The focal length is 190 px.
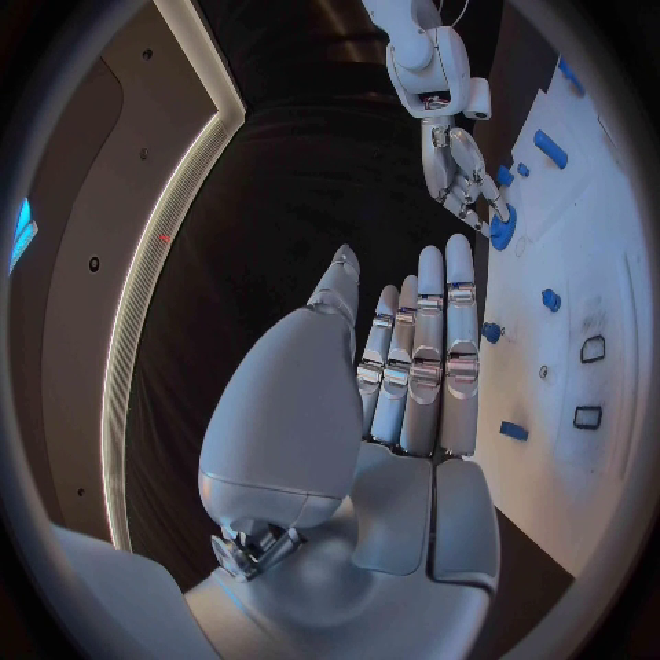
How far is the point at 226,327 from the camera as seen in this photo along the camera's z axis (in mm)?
706

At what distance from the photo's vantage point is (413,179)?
0.657 m

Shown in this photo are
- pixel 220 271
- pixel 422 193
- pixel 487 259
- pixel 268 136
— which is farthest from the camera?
pixel 268 136

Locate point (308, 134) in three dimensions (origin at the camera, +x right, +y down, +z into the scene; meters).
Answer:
(-0.146, -0.921, 0.856)

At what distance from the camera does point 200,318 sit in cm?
75.1

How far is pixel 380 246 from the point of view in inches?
24.90

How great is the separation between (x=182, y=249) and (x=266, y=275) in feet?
2.447

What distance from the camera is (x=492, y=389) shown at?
18.6cm

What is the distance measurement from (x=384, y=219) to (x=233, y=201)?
0.821 meters

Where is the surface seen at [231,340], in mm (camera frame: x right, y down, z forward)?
(-412, 31, 690)

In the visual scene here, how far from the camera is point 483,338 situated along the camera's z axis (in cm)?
21.9

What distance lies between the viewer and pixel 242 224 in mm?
800

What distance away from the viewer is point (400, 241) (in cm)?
62.0

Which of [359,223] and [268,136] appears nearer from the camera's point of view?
[359,223]

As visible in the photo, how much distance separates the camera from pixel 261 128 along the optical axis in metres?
1.001

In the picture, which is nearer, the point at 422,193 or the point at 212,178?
the point at 422,193

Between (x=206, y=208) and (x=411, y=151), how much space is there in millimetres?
1194

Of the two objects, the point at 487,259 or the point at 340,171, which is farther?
the point at 340,171

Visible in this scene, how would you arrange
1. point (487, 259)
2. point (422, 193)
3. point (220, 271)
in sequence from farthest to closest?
point (220, 271)
point (422, 193)
point (487, 259)

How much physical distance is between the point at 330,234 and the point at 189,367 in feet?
2.622

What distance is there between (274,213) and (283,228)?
0.347ft

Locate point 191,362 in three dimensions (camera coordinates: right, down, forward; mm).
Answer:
(-662, 119, 718)

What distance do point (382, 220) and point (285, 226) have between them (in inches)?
15.90
